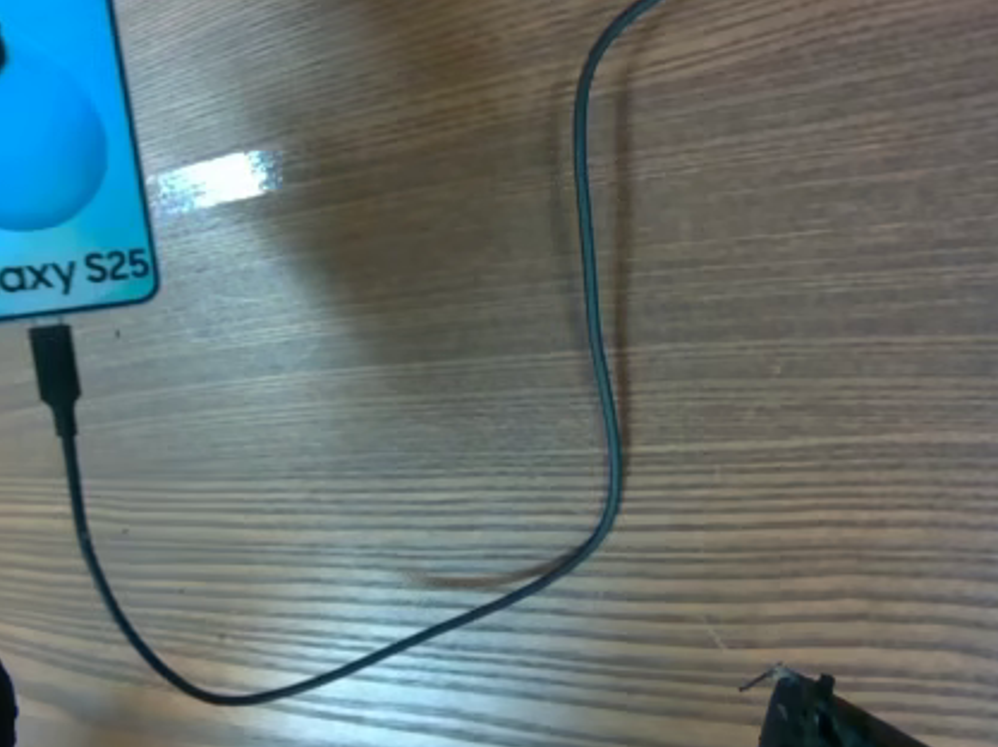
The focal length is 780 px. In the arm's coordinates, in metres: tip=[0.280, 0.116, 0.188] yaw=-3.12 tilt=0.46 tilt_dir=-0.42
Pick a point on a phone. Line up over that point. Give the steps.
Phone: at (10, 175)
Spot straight below the gripper: (628, 407)
Error right in the picture ≈ -0.156 m
Error up in the picture ≈ 0.073 m
Picture right, in the arm's axes = (cos(yaw), sin(yaw)) = (cos(-3.12), sin(-3.12)) = (-1.000, -0.022)
Picture up, in the arm's axes = (-sin(yaw), cos(yaw)) = (0.022, -1.000)
Move = error right × picture right + error up × picture up = -0.156 × (-1.000, -0.022) + 0.073 × (0.022, -1.000) = (0.158, -0.070) m
Goal = tip + move = (0.280, 0.116) + (0.158, -0.070) = (0.438, 0.046) m
Distance to move = √(0.158² + (-0.070)²) = 0.173 m
Lined up already (within 0.02 m)? 0.173 ≥ 0.02, so no
